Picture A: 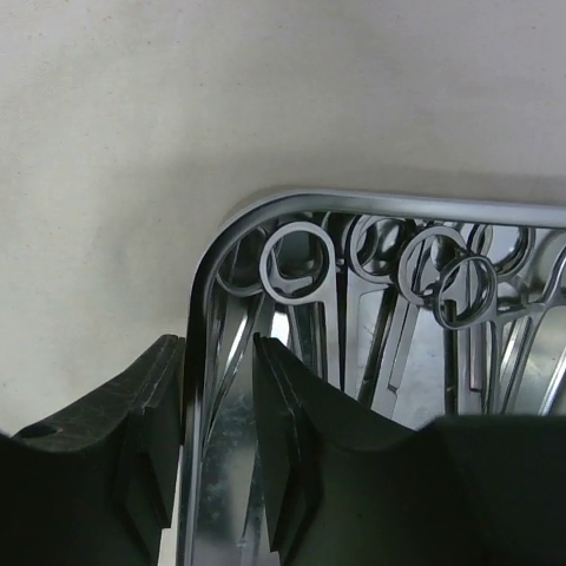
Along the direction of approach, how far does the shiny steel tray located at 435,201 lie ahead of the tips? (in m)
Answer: 0.035 m
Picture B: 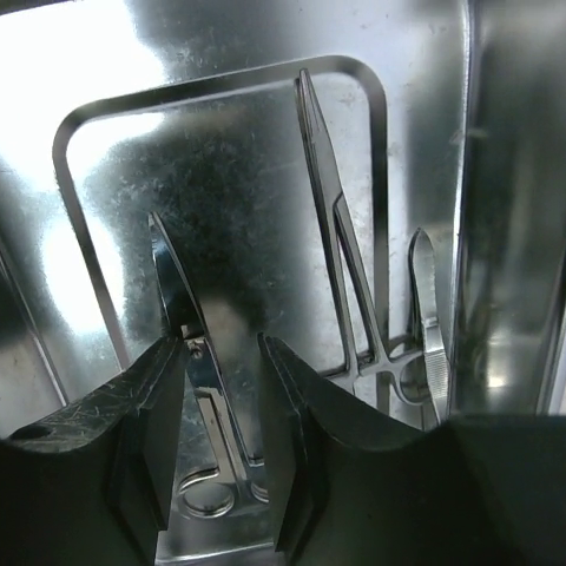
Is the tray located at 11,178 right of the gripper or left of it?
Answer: left
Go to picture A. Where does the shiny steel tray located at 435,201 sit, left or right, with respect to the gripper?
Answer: right
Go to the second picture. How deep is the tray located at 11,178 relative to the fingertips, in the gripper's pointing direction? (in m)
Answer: 0.022 m
